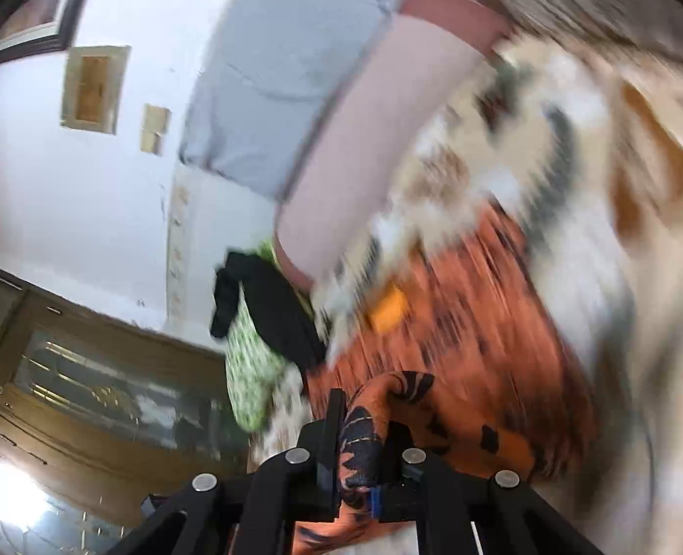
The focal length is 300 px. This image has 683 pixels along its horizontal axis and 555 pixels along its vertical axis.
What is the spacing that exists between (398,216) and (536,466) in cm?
43.2

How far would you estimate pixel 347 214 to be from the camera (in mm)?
606

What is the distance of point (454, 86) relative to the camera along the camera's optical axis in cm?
40.2

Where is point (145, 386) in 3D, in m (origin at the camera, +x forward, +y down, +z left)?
(1.189, 0.503, 0.977)

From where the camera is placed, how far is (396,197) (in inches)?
20.46

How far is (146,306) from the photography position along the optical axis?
132.6 centimetres

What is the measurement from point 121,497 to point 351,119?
5.230ft

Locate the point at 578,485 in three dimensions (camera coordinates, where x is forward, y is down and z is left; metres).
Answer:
(0.119, 0.134, -0.162)

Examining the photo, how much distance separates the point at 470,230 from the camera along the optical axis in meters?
0.34

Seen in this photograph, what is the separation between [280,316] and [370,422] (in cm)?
69.5

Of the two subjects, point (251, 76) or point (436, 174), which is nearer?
point (436, 174)

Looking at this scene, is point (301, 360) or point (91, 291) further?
point (91, 291)

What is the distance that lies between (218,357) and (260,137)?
1.21 meters

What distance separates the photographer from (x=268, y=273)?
87.1cm

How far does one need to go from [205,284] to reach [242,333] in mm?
543

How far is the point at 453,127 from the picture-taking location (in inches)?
16.31

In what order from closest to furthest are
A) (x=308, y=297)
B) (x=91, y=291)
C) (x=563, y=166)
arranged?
(x=563, y=166) < (x=308, y=297) < (x=91, y=291)

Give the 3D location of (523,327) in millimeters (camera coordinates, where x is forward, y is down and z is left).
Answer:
(226, 40, -158)

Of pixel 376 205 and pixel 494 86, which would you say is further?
pixel 376 205

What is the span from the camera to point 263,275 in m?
0.86

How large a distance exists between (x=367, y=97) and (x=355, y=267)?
33.5cm

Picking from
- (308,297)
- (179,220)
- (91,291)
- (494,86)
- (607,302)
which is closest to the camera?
(607,302)

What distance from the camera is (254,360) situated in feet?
2.49
